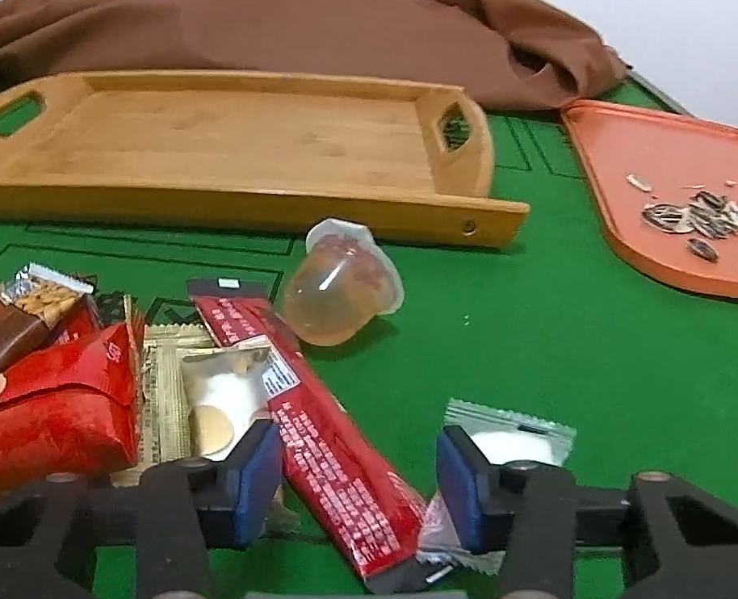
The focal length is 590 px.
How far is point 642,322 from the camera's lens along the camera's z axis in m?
0.276

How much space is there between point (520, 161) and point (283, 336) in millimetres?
288

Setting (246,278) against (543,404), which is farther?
(246,278)

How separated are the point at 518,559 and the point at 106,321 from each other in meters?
0.200

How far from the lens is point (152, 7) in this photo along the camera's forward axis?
1.730 feet

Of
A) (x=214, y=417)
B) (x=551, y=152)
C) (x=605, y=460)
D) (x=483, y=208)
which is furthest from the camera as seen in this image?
(x=551, y=152)

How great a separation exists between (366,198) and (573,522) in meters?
0.239

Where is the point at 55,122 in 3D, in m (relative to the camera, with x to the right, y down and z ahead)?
(-0.252, -0.142, 0.425)

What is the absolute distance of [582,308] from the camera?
0.930 ft

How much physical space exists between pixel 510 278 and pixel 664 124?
39.8 cm

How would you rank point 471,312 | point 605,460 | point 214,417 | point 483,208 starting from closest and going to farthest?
point 214,417, point 605,460, point 471,312, point 483,208

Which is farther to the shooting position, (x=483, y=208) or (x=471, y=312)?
(x=483, y=208)

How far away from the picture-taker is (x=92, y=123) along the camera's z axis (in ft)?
1.390

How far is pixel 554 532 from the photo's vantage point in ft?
0.245

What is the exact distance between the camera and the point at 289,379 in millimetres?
200

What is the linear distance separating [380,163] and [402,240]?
0.088 metres

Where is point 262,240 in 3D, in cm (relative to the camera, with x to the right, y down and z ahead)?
(-5.5, -3.1, 31.1)

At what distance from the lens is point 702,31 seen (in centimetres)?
92.8

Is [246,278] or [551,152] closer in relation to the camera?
[246,278]

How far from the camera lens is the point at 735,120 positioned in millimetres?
1013

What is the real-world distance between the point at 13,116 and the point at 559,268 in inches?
18.07

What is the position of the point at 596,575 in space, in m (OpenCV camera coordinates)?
(0.069, 0.084, 0.160)

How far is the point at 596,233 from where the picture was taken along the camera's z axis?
1.152 ft
